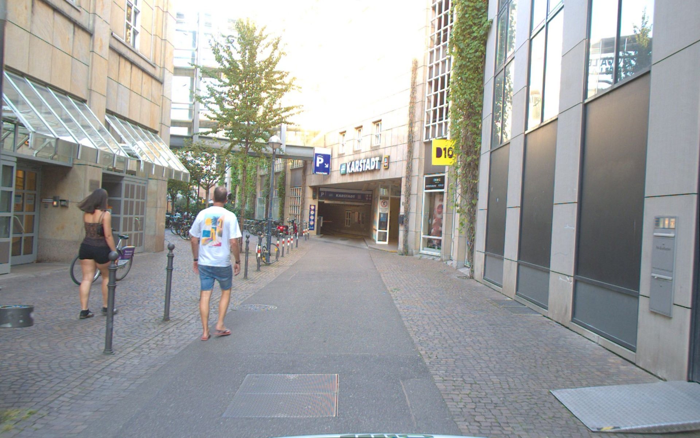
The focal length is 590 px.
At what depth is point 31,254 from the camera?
46.5 feet

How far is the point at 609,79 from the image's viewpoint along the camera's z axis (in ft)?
25.2

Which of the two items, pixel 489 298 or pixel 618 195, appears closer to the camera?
pixel 618 195

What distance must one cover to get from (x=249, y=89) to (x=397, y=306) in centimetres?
1487

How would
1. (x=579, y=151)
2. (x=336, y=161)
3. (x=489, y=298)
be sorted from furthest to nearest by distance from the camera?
(x=336, y=161) → (x=489, y=298) → (x=579, y=151)

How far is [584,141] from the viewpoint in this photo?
331 inches

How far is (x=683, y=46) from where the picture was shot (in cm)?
588

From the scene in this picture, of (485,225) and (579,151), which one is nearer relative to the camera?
(579,151)

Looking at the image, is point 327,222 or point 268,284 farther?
point 327,222

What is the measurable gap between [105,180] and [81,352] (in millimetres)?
12545

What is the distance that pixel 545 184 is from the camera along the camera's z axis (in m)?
10.0

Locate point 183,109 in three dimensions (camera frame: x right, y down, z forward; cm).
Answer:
(-1069, -625, 3652)

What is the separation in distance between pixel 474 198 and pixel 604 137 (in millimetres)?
8305

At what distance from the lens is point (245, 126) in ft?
75.5

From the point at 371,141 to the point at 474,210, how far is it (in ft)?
46.8

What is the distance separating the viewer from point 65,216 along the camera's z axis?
14555 mm

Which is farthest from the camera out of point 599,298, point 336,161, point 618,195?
point 336,161

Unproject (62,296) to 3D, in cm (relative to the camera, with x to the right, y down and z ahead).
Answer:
(-501, 132, 1007)

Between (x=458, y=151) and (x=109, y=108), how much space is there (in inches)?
371

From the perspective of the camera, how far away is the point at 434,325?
862cm

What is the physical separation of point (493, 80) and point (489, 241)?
378cm

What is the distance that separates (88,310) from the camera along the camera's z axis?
807 centimetres

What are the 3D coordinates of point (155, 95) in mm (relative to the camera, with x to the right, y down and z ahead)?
(-6521, -3711, 19201)
